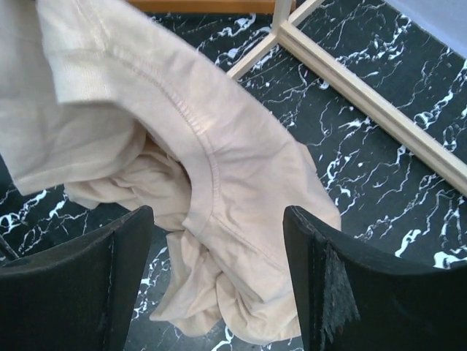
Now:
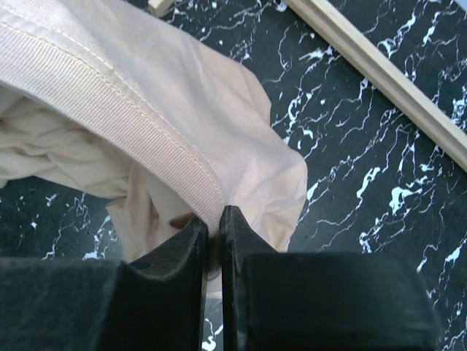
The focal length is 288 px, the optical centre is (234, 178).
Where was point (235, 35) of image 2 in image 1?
[283, 107]
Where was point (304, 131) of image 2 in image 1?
[342, 190]
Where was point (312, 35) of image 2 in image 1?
[351, 108]
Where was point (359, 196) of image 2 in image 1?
[398, 256]
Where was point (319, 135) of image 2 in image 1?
[356, 194]
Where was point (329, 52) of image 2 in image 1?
[367, 122]
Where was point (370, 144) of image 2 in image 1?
[409, 206]
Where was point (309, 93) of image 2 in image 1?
[348, 156]
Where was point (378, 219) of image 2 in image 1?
hidden
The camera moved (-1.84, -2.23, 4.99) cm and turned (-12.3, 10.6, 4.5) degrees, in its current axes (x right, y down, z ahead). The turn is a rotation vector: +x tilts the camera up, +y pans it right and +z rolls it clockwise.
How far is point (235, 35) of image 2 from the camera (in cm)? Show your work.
Match in image 1: (283, 107)
Lens distortion: small
With the camera's turn undone = (283, 107) rotated by (12.3, -10.6, -4.5) degrees = (222, 36)
Disparity in x = 222 - 235 = -13 px
Pixels from centre = 222 - 234 = -12 px
Depth = (focal length * move right - pixels from centre * move ahead) / disparity = (288 * (-1.84) - (-12) * 4.99) / (-13) = (-529.92 - (-59.88)) / (-13) = -470.04 / (-13) = 36.2 cm
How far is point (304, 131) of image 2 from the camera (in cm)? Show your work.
Match in image 1: (342, 190)
Lens distortion: small
With the camera's turn undone = (342, 190) rotated by (12.3, -10.6, -4.5) degrees = (284, 122)
Disparity in x = 284 - 304 = -20 px
Pixels from centre = 284 - 234 = 50 px
Depth = (focal length * move right - pixels from centre * move ahead) / disparity = (288 * (-1.84) - 50 * 4.99) / (-20) = (-529.92 - 249.5) / (-20) = -779.42 / (-20) = 39.0 cm
